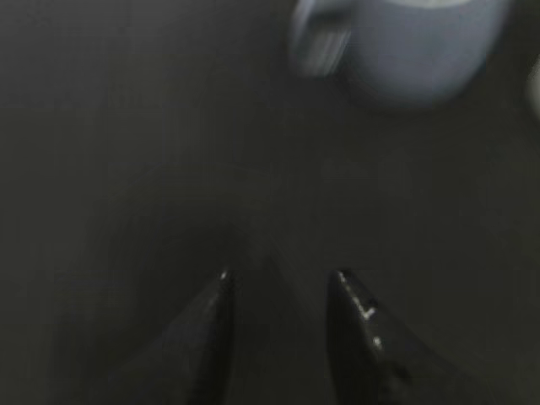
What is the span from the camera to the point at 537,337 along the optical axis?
0.17 meters
